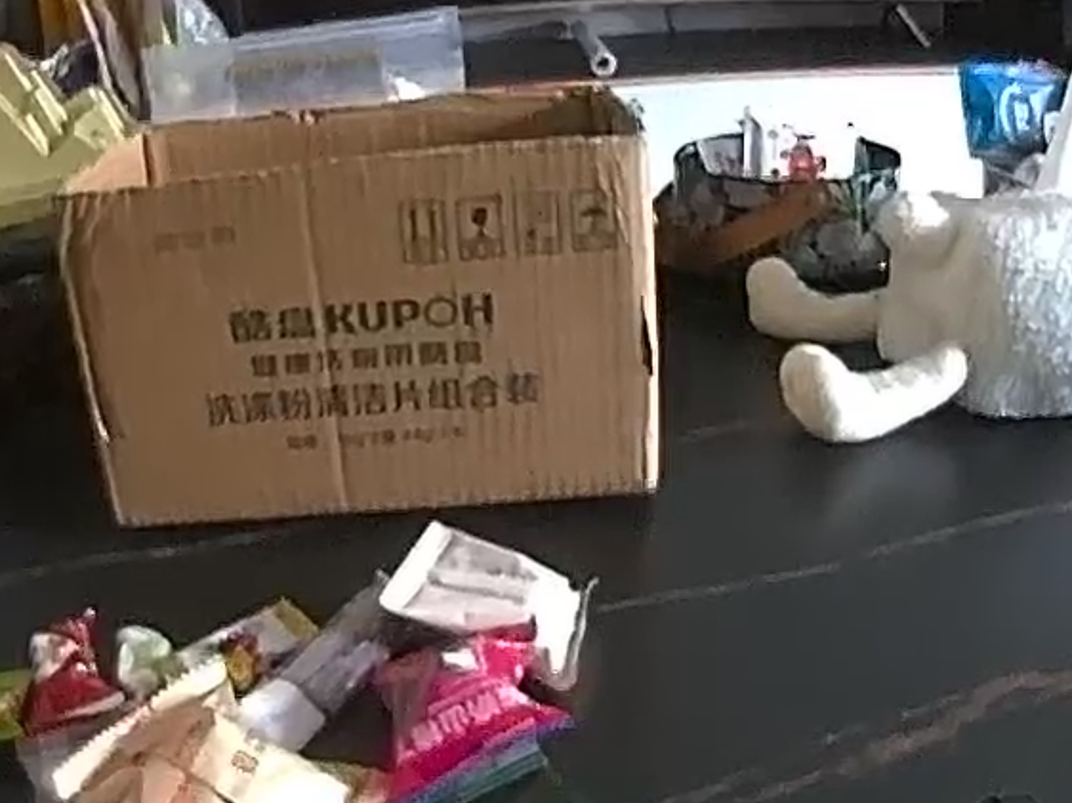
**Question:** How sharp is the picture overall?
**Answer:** It is fairly soft and grainy, with the smaller printed text hard to read.

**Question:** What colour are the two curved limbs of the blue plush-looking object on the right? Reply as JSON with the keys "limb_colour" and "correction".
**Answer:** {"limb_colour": "cream white", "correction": "The plush-looking object is whitish, not blue."}

**Question:** Could you tell me the width of the box at x=376, y=330 (inches)? No need to be exact.
**Answer:** 9

**Question:** how far away is the box at x=376, y=330 from the camera in this shot
[inches] No need to be exact.
**Answer:** 18

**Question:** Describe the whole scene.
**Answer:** An open cardboard carton with dark printing stands on a dark, veined surface, with a pile of assorted small wrapped packets in front of it. To the right is a whitish, plush-looking object with two curved limbs. Behind them are a clear plastic container, a dark patterned round container holding small items, and a shiny blue package.

